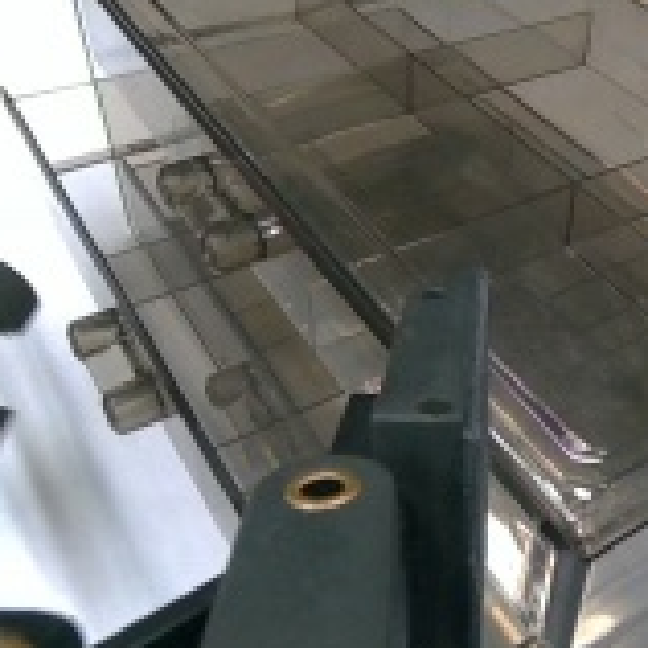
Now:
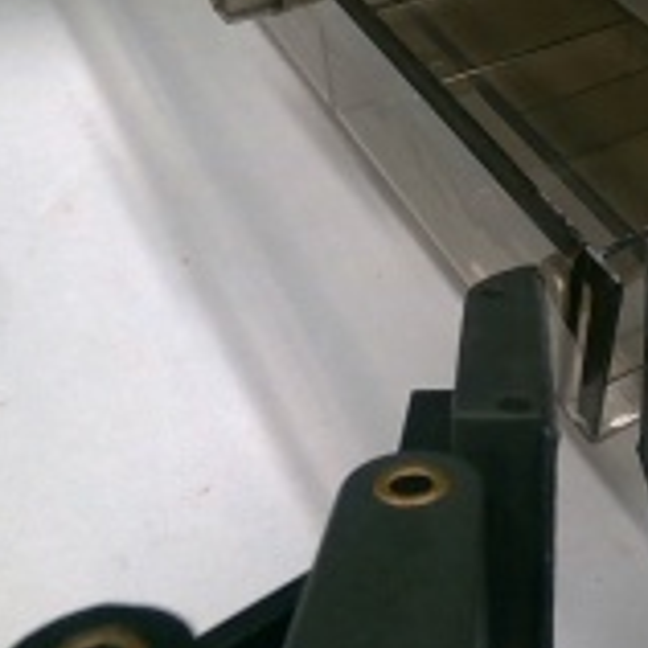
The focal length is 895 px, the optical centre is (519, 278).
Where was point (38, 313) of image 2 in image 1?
out of view
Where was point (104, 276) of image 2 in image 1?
out of view
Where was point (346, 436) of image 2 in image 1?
out of view
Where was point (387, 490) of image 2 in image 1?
on the gripper
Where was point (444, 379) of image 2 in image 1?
out of view
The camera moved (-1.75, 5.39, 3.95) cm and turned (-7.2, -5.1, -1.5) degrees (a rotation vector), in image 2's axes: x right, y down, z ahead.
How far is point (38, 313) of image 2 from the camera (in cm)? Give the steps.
In image 1: out of view, so can't triangulate
Depth ≈ 17.3 cm
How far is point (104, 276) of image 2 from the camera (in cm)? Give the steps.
In image 1: out of view, so can't triangulate
Depth ≈ 18.0 cm
